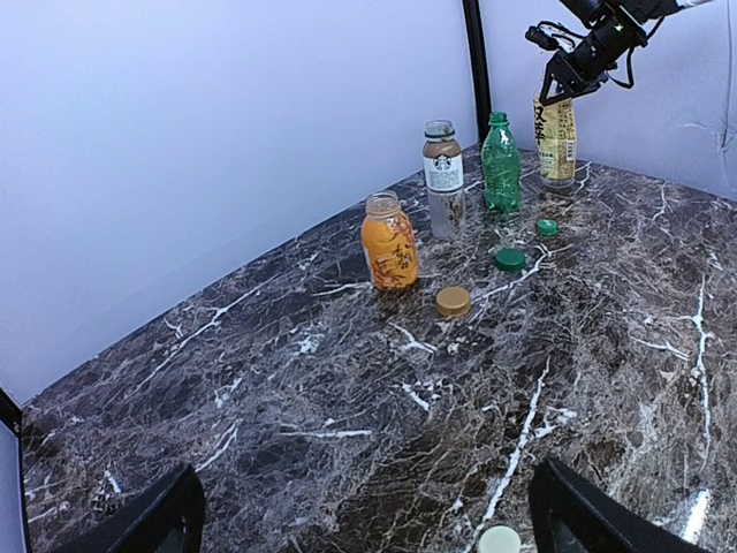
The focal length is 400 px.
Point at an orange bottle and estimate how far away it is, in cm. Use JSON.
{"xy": [387, 233], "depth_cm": 44.4}
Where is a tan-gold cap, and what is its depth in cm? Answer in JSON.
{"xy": [451, 300], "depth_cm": 43.7}
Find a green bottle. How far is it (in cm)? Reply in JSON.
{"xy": [500, 154], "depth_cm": 55.2}
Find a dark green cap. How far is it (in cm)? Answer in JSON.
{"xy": [510, 259], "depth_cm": 48.1}
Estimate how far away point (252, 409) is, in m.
0.372
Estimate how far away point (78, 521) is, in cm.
27.1
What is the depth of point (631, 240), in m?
0.473
